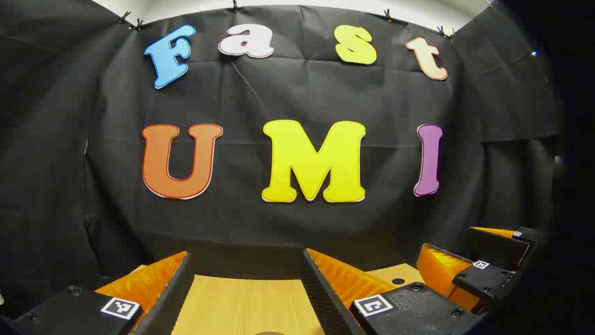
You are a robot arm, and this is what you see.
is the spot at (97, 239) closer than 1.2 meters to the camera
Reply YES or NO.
YES
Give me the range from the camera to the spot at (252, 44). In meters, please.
0.67 meters
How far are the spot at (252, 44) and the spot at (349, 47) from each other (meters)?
0.38 meters
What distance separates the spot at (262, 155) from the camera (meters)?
0.66 meters
